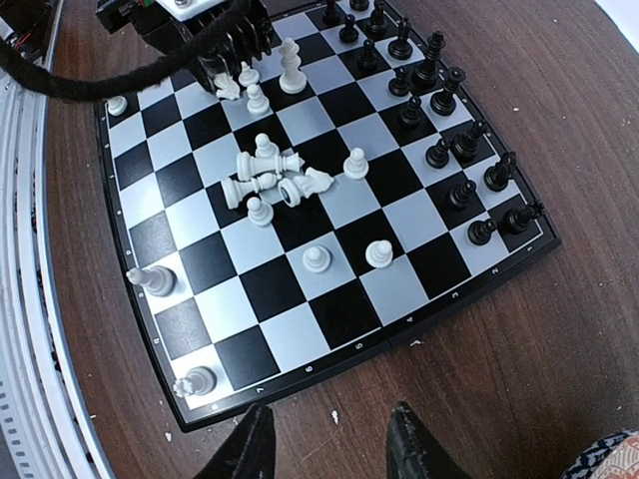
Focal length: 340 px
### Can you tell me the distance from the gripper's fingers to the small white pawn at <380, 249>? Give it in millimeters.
114 millimeters

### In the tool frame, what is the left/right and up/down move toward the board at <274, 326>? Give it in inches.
Left: 1.2 inches; down: 1.5 inches

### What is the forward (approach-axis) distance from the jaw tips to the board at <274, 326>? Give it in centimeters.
9.1 centimeters

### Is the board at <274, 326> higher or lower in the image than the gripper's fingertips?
Higher

